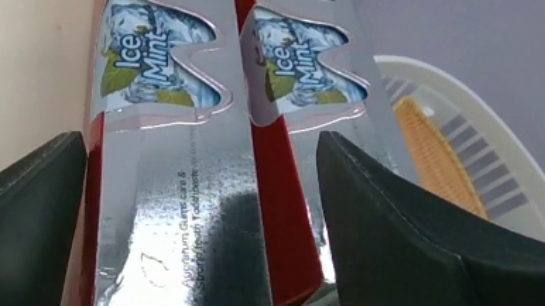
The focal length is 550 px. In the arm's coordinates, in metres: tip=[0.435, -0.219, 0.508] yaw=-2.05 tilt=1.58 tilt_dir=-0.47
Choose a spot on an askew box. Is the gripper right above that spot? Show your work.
Askew box: at (167, 271)
Going straight down, the gripper lands at: (190, 155)
Gap right in the image ≈ -0.005 m
Gap up in the image ≈ -0.034 m
Image right, in the arm's axes = (cos(yaw), sin(yaw)) = (cos(-2.05), sin(-2.05)) = (-0.461, -0.887)
Image up, in the arm's axes = (-sin(yaw), cos(yaw)) = (0.887, -0.461)
Move = gap right × image right + gap up × image up = -0.005 × (-0.461, -0.887) + (-0.034) × (0.887, -0.461) = (-0.028, 0.020) m
Target = tip + move = (0.435, -0.219) + (-0.028, 0.020) = (0.407, -0.199) m
Distance to move = √((-0.028)² + 0.020²) = 0.034 m
Lined up (within 0.02 m)? 0.034 ≥ 0.02, so no
